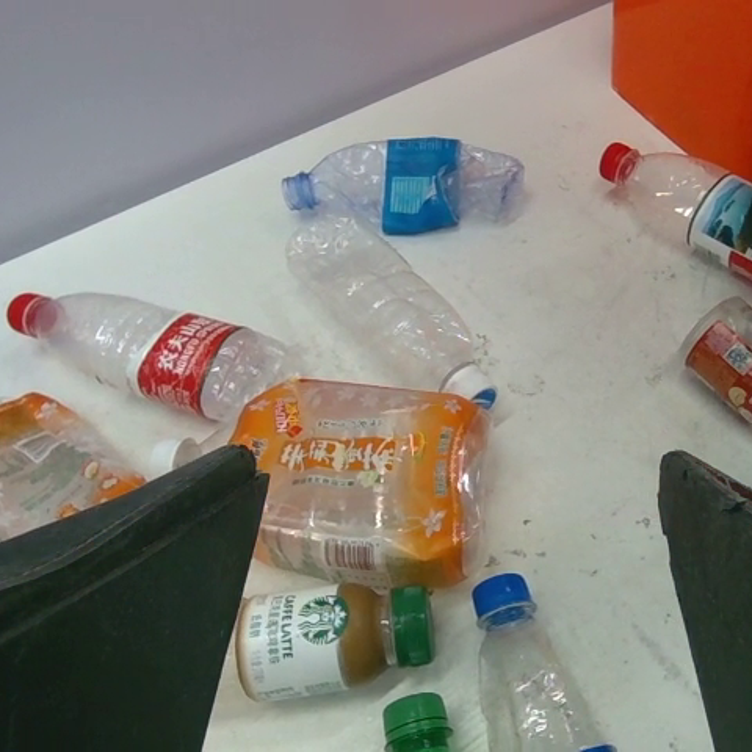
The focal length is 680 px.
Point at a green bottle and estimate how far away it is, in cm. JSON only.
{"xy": [415, 719], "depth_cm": 31.2}
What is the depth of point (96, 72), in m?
0.554
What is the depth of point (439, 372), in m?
0.437
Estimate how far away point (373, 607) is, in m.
0.340
